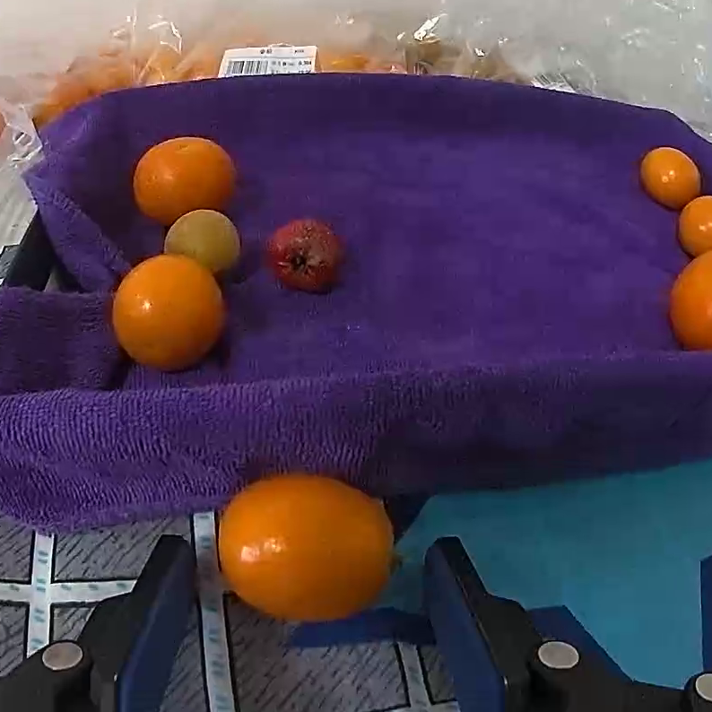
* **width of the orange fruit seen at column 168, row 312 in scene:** 31 mm
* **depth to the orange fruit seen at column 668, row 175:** 216 mm
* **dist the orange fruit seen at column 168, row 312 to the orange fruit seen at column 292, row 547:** 70 mm
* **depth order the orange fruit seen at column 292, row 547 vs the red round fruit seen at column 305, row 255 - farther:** the red round fruit
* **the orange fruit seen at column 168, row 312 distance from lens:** 137 mm
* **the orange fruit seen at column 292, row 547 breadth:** 34 mm
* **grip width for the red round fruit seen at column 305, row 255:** 24 mm
